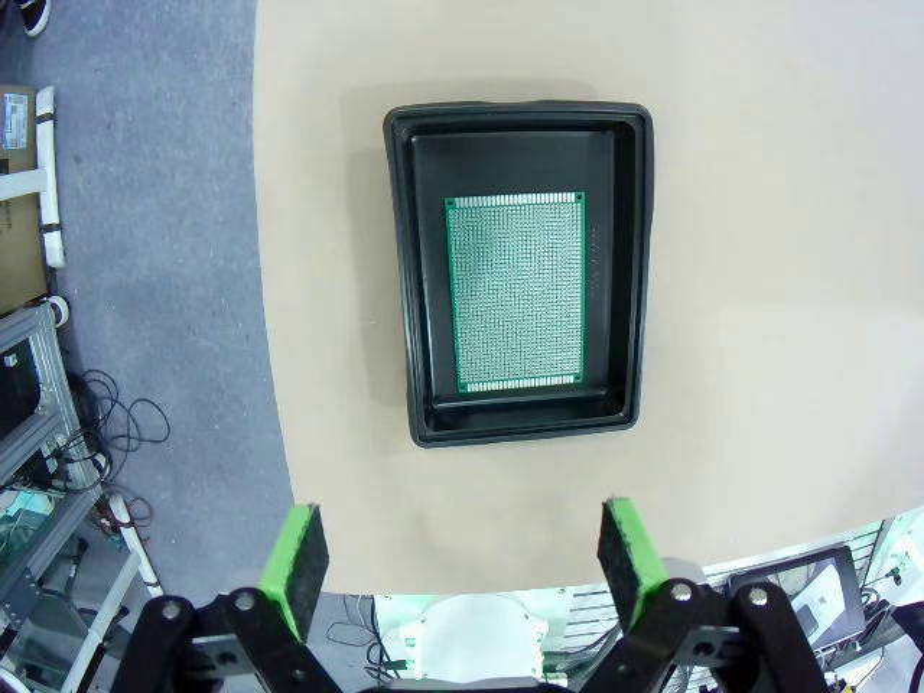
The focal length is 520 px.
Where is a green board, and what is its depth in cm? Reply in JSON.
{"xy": [514, 244], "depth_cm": 29.0}
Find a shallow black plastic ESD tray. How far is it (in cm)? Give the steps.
Location: (451, 150)
Endpoints: (400, 277), (645, 260)
Size in pixels = sqrt((645 - 400)^2 + (277 - 260)^2) = 246 px
Real size: about 13.3 cm
Distance = focal length * real size / size in pixels = 520 * 13.3 / 246 = 28.1 cm
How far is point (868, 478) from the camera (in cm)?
39.1
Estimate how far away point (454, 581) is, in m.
0.389
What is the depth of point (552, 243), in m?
0.291
